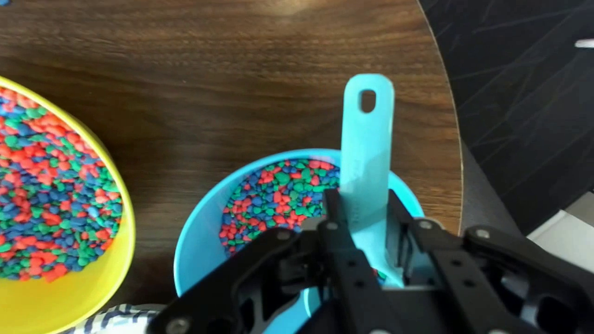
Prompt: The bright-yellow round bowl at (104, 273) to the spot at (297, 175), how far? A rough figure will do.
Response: About 15cm apart.

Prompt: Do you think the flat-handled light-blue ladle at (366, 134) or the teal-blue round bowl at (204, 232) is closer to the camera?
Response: The nearer one is the flat-handled light-blue ladle.

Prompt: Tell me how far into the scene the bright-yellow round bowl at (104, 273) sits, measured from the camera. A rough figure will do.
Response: Its depth is about 23cm.

